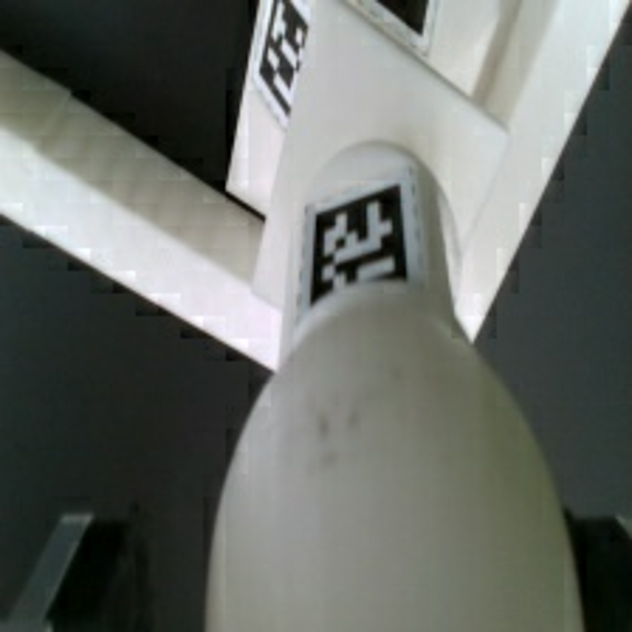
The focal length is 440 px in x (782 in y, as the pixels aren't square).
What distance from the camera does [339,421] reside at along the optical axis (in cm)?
6.4

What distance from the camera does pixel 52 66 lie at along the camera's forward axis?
0.594 feet

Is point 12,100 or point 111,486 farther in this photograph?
point 111,486

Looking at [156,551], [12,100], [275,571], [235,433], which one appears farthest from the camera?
[156,551]

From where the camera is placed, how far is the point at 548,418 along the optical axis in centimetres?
23.7

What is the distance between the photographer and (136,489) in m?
0.257

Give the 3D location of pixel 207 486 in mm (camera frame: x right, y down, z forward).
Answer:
(-65, 57, 258)

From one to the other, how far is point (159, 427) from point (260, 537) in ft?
0.646

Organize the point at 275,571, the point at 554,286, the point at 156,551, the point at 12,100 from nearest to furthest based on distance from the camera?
the point at 275,571 < the point at 12,100 < the point at 554,286 < the point at 156,551

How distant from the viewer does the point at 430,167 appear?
0.124 meters

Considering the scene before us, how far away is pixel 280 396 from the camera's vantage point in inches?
2.78

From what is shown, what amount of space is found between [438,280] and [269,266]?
6.0cm

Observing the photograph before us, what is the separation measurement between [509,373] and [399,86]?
14.3 cm

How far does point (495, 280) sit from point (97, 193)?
0.150m

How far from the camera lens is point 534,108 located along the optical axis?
15.0 centimetres

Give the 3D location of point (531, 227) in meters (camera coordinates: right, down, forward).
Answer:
(0.094, -0.021, 0.200)

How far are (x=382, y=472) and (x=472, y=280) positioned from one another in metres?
0.126

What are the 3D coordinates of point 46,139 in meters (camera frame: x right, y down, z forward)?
(-0.098, -0.035, 0.161)

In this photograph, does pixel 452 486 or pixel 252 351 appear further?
pixel 252 351

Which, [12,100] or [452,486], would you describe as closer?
[452,486]

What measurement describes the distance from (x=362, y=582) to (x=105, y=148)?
154mm

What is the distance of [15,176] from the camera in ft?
0.517

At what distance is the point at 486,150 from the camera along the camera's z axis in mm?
123
